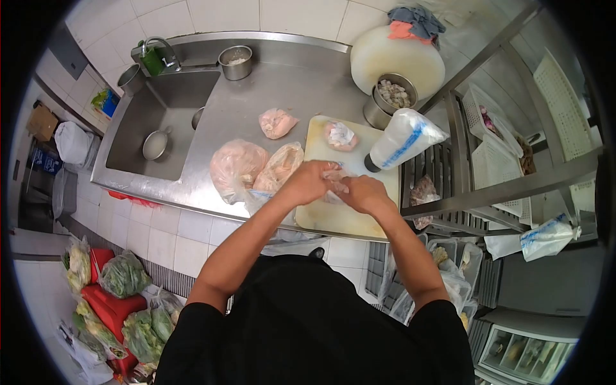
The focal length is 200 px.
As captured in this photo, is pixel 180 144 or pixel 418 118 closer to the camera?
pixel 418 118

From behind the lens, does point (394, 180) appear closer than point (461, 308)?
Yes

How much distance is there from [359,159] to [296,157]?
0.705 feet

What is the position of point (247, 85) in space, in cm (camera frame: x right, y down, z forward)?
(-25.1, -46.6, 68.4)

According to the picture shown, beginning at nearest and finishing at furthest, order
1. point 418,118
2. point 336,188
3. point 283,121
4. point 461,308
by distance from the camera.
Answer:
point 418,118 < point 336,188 < point 283,121 < point 461,308

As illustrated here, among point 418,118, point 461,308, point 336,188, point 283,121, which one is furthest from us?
point 461,308

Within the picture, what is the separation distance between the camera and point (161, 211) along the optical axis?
1305 mm

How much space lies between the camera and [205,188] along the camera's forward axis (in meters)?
0.600

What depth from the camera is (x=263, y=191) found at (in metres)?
0.577

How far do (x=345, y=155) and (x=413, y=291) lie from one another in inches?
18.18

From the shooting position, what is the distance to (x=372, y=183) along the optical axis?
40.7 centimetres

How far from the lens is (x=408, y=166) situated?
0.862 m

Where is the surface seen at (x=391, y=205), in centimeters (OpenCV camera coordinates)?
(16.5, 1.3, 37.6)

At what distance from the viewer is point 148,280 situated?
116.0cm

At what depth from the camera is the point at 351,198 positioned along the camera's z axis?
1.351 feet

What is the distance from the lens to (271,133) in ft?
2.009

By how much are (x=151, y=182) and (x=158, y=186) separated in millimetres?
51

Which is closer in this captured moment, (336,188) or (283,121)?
(336,188)

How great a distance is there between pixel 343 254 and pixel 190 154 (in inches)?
49.46

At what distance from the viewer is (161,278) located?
1.246 meters

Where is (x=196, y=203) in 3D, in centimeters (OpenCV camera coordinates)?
(-37.8, 1.5, 59.0)

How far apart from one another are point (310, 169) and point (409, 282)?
1.027 feet

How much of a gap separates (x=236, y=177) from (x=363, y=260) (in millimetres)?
1277
